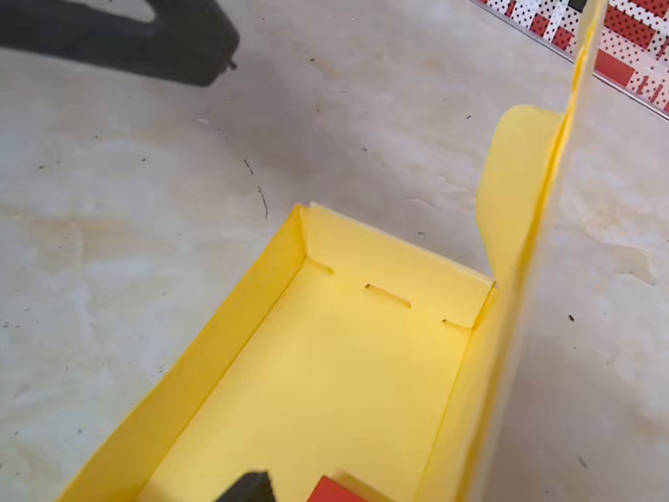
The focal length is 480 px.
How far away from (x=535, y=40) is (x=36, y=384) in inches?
18.32

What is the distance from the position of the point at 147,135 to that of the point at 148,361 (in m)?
0.14

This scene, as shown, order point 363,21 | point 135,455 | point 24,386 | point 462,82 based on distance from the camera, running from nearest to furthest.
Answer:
point 135,455 → point 24,386 → point 462,82 → point 363,21

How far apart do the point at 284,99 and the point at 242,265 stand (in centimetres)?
13.8

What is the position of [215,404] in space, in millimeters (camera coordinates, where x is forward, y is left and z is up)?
(236, 46, -61)

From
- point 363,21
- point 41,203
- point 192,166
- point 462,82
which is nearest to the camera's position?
point 41,203

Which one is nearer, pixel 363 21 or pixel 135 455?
pixel 135 455

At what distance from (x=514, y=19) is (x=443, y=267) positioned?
0.42 meters

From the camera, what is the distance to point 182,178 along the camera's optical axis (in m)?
0.32

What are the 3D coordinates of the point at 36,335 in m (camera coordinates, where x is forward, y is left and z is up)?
(0.256, 0.118, -0.032)

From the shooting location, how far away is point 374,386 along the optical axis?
0.784ft

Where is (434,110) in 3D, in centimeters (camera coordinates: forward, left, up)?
(37.2, -8.0, 10.4)

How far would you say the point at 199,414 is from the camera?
23.4cm

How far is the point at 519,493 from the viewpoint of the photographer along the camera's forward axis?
20.9 cm

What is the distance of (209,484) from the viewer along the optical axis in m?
0.22

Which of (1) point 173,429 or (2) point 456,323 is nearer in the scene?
(1) point 173,429

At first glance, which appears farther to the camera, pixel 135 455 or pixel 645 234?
pixel 645 234

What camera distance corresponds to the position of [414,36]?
0.44 m

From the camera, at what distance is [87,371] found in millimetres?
247

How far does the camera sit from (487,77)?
0.41 meters

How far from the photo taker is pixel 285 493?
214 mm

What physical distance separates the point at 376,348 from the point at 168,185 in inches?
5.87
